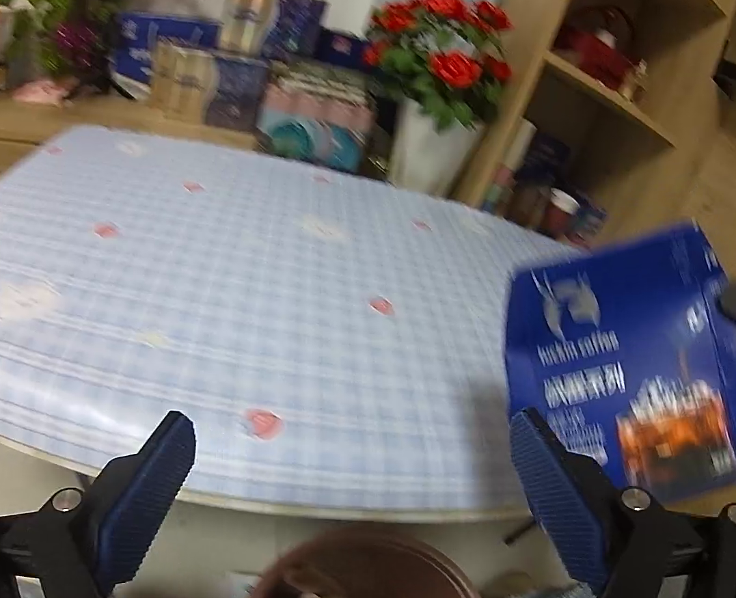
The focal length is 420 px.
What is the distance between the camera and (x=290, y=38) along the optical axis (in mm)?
755

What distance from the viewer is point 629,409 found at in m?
0.188

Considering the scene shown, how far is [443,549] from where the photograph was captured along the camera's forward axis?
73.6 cm

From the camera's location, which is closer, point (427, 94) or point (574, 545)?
point (574, 545)

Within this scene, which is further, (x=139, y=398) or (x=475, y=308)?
(x=475, y=308)

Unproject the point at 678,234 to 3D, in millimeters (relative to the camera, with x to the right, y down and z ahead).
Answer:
(171, -34, 183)

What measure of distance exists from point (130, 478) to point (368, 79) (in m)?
0.896

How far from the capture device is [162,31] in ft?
2.474

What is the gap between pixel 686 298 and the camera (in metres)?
0.182

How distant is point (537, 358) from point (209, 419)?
22.5cm

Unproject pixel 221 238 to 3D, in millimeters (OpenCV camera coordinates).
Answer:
(-168, -70, 460)

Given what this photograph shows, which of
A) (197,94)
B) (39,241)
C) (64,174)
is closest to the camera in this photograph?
(39,241)

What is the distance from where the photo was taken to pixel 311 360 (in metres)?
0.364

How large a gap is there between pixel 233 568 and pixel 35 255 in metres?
0.580

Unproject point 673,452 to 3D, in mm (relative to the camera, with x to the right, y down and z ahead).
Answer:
(162, 81, 167)

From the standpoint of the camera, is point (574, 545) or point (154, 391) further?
point (154, 391)

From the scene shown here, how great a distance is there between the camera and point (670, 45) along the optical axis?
705 millimetres

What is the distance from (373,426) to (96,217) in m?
0.386

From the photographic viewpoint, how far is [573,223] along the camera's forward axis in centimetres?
97.6

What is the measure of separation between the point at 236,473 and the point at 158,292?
190 mm

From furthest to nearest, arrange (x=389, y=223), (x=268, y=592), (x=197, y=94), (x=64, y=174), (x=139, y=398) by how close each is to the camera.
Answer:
1. (x=197, y=94)
2. (x=389, y=223)
3. (x=64, y=174)
4. (x=268, y=592)
5. (x=139, y=398)

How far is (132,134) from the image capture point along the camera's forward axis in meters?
0.618
